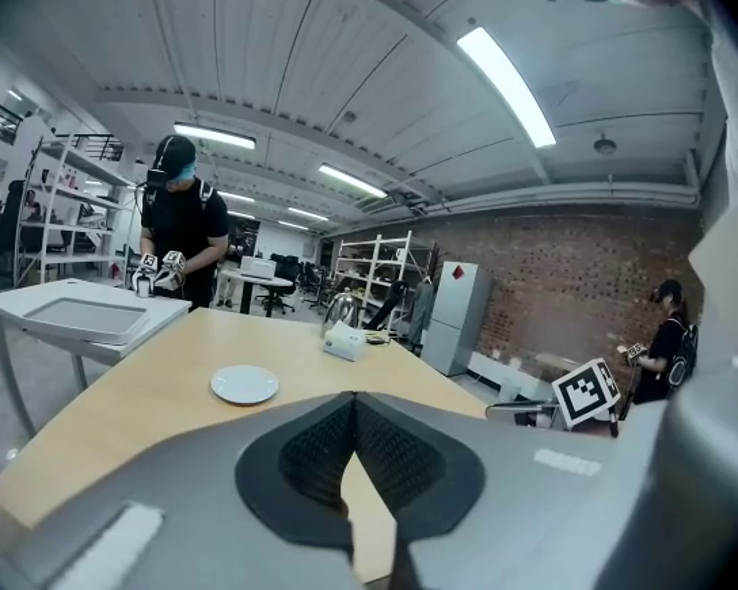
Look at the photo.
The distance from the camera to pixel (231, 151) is 108 inches.
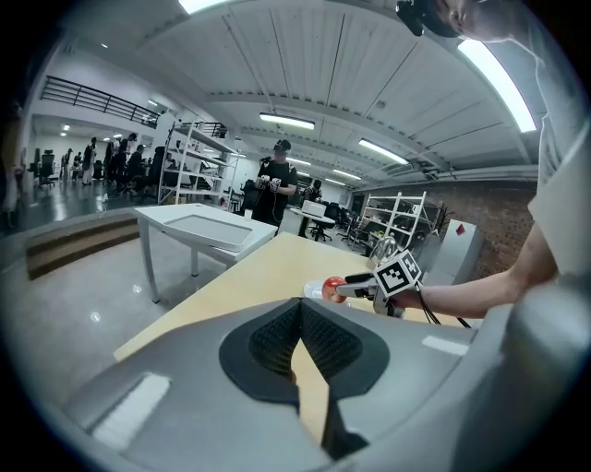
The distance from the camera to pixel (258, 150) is 185 inches.
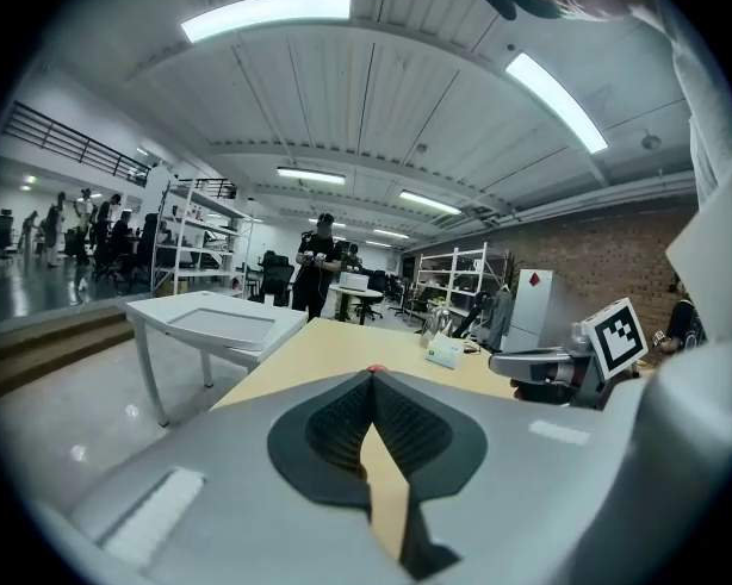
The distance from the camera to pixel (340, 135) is 76 inches.
